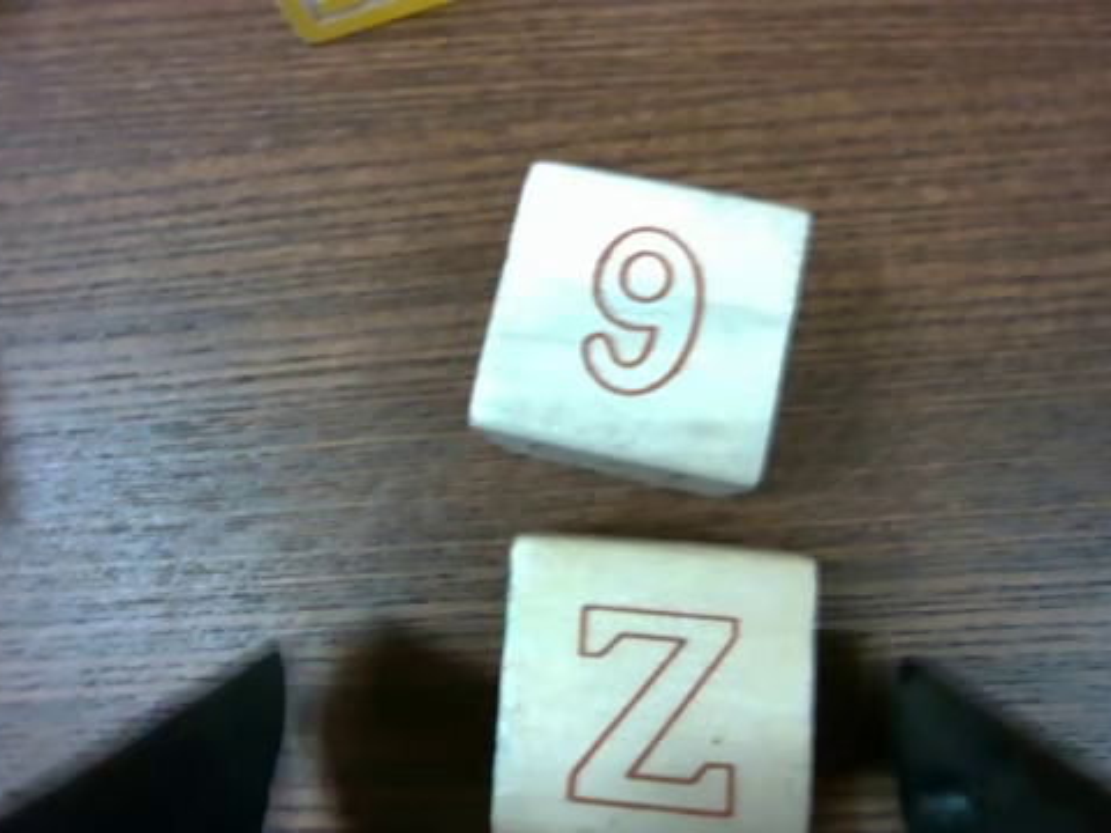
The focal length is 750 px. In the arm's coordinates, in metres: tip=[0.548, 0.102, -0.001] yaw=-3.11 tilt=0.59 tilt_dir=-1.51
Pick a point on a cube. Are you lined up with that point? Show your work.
Cube: pixel (649, 290)
Where the gripper would land: (586, 689)
Gap right in the image ≈ 0.006 m
Gap up in the image ≈ 0.045 m
Image right, in the arm's axes = (cos(yaw), sin(yaw)) = (cos(-3.11), sin(-3.11)) = (-1.000, -0.032)
Image up, in the arm's axes = (-sin(yaw), cos(yaw)) = (0.032, -1.000)
Move = gap right × image right + gap up × image up = 0.006 × (-1.000, -0.032) + 0.045 × (0.032, -1.000) = (-0.005, -0.045) m
New position = tip + move = (0.548, 0.102) + (-0.005, -0.045) = (0.543, 0.057) m
Length of the move = √((-0.005)² + (-0.045)²) = 0.045 m
Lined up (within 0.02 m)? 0.045 ≥ 0.02, so no
